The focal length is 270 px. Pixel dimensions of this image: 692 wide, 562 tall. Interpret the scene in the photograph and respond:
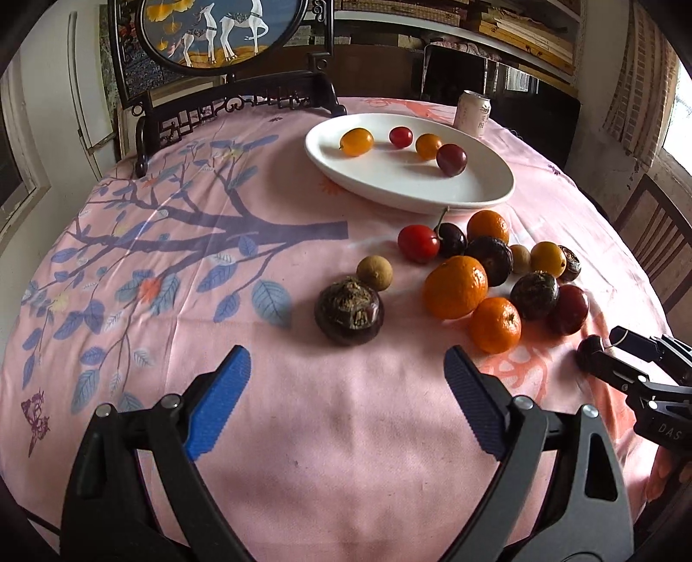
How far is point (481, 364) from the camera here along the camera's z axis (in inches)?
5.94

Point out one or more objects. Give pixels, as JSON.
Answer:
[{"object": "brown water chestnut", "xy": [347, 311]}]

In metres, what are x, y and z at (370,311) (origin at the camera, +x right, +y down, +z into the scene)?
(0.014, 0.021, 0.151)

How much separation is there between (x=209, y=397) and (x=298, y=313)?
0.102 metres

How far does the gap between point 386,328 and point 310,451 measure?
0.089 metres

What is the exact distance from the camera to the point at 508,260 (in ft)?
0.573

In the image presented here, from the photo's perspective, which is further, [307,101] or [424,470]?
[307,101]

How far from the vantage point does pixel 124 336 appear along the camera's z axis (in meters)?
0.146

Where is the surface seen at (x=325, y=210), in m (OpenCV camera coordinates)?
(-0.019, -0.059, 0.241)

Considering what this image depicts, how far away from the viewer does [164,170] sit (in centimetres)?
31.3

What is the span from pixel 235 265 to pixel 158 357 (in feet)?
0.307

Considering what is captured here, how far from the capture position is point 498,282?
18.2 cm

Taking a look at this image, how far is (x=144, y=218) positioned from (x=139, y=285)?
0.111 meters

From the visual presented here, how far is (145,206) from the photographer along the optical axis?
0.256 metres

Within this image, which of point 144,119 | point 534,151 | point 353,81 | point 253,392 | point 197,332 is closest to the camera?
point 253,392

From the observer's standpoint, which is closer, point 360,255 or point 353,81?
point 360,255

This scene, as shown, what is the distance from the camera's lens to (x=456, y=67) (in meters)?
1.996

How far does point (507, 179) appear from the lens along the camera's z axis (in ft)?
0.848
